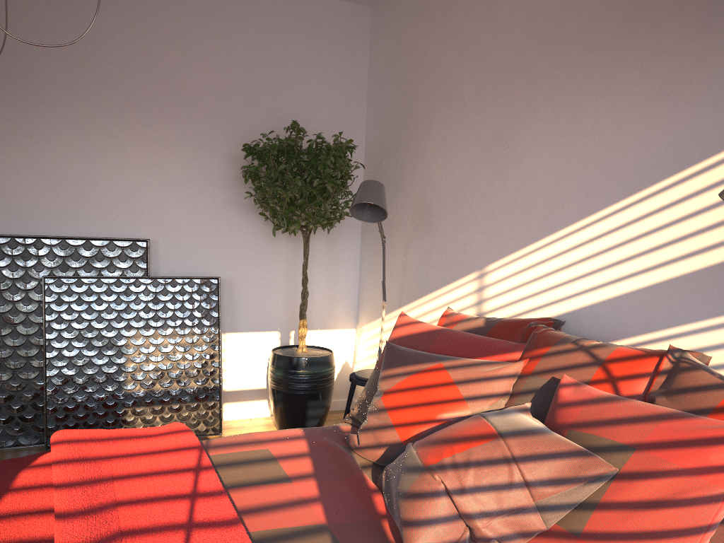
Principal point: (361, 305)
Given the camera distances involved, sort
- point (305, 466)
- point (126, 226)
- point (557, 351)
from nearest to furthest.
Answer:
point (305, 466) → point (557, 351) → point (126, 226)

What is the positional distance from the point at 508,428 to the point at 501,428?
2cm

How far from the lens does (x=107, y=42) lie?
373cm

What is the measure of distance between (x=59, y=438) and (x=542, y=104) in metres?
2.40

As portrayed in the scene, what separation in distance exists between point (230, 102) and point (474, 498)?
3.25 meters

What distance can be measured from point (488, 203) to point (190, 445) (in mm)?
1943

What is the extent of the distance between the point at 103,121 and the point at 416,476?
10.1 ft

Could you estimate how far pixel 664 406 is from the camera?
1880mm

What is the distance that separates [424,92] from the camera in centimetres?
377

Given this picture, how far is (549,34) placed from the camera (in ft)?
9.19

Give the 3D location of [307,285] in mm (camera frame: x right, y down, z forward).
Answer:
(-387, -143, 4485)

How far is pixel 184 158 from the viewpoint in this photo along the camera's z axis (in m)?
4.01

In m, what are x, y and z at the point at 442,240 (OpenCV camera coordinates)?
(0.47, -0.38, 3.61)

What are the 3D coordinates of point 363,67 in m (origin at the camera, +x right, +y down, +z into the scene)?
(0.01, -1.69, 4.44)

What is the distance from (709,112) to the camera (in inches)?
83.3

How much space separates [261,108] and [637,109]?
2.55 m

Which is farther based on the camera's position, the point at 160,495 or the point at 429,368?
the point at 429,368

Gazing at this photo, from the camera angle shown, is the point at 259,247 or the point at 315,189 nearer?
the point at 315,189

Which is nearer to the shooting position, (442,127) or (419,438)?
(419,438)

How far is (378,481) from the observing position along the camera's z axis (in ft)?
7.06

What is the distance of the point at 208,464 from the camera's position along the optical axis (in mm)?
1925

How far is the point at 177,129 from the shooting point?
396 cm

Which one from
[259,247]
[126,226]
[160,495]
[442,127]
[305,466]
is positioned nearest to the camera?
[160,495]
